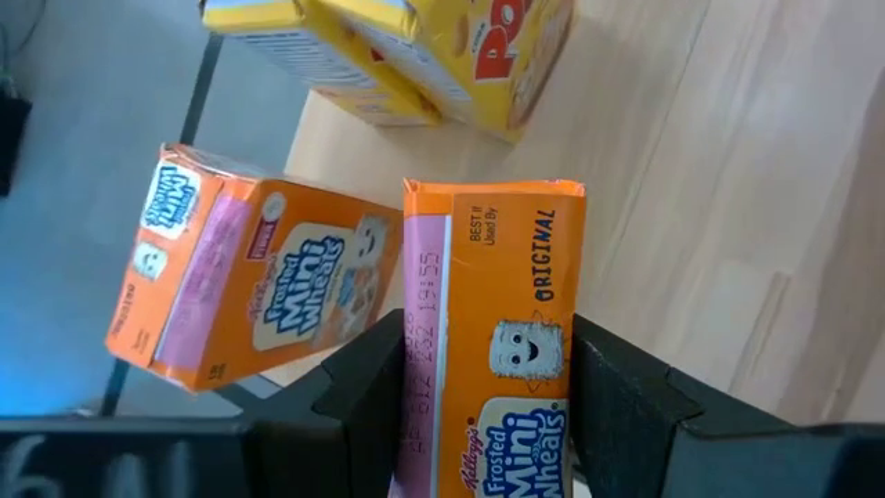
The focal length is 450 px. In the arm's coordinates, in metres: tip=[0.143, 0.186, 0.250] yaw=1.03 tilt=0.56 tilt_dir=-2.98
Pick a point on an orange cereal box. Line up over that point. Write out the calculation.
Orange cereal box: pixel (498, 278)
Going straight down, the gripper lands at: (486, 330)
Offset right in the image ≈ 0.010 m
Offset up in the image ≈ 0.012 m
Image right, in the arm's axes = (cos(yaw), sin(yaw)) = (cos(1.03), sin(1.03)) = (0.515, 0.857)
Image up, in the arm's axes = (-sin(yaw), cos(yaw)) = (-0.857, 0.515)
Move = offset right × image right + offset up × image up = 0.010 × (0.515, 0.857) + 0.012 × (-0.857, 0.515) = (-0.005, 0.015) m
Target = tip + move = (0.143, 0.186) + (-0.005, 0.015) = (0.138, 0.201) m
Distance to move = √((-0.005)² + 0.015²) = 0.016 m
Lined up before moving (within 0.02 m)? 0.016 < 0.02, so yes
